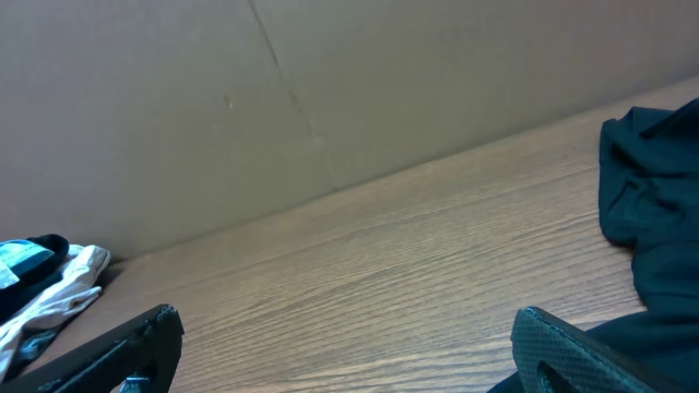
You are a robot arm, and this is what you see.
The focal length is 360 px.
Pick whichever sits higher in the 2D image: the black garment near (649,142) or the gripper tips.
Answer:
The black garment near (649,142).
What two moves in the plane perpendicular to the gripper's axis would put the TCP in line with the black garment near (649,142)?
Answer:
Right by 32.2 cm, down by 3.3 cm.
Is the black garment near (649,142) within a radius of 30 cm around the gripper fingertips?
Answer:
No.
